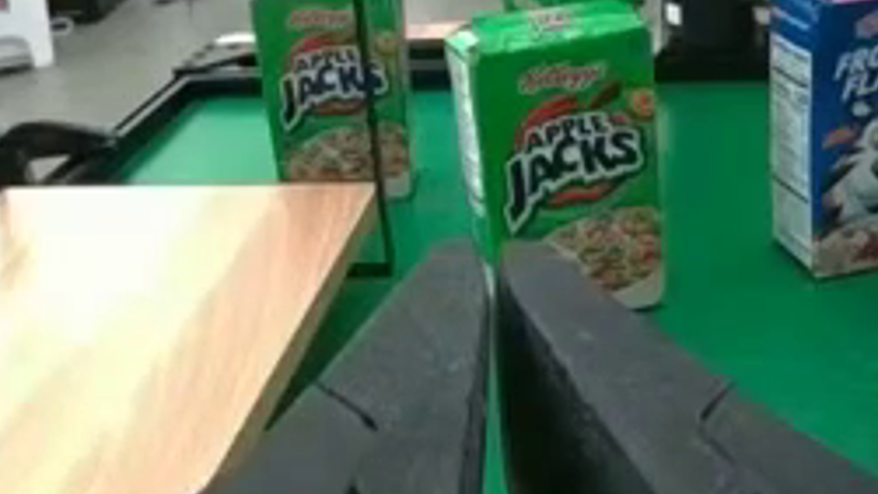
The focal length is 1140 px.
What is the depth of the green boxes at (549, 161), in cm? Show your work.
Actual size ~ 7.9 cm
Opposite edges: (462, 173), (660, 148)
Size in the image = sqrt((660 - 462)**2 + (173 - 148)**2) = 200 px
Distance from the camera = focal length * actual size / size in the image = 1140 * 7.9 / 200 = 45.0 cm
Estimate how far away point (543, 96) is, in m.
0.43
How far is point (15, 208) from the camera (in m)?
0.54
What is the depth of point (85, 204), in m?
0.53
